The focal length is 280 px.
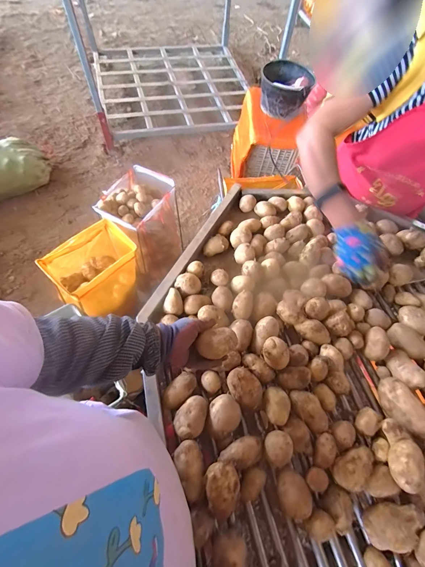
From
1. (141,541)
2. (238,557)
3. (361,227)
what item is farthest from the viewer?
(361,227)

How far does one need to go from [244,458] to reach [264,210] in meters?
0.693

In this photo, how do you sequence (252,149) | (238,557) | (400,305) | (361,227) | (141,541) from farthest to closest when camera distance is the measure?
(252,149) > (400,305) > (361,227) > (238,557) > (141,541)

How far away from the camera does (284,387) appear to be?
23.91 inches

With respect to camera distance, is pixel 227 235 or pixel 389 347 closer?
pixel 389 347

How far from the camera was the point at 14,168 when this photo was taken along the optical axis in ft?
5.666

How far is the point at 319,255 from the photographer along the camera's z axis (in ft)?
2.647

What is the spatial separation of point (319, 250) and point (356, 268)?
0.207 metres

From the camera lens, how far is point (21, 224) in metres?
1.796

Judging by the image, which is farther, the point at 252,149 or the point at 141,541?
the point at 252,149

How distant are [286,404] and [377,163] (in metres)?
0.690

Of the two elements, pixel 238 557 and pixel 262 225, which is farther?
pixel 262 225

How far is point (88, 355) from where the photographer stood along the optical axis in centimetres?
39.9

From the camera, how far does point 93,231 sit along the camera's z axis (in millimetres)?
1084

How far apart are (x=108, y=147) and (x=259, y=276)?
193.6cm

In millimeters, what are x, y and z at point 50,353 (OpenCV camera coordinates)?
(-210, 90, 363)

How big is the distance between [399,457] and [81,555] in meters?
0.558

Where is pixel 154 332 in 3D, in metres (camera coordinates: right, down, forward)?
(-0.099, 0.083, 0.476)

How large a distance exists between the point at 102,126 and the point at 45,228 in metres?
0.832

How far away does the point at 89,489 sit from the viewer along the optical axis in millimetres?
207

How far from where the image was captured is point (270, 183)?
114.2cm

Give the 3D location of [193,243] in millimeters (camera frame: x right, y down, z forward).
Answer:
(-52, -113, 783)

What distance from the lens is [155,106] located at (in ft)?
7.540
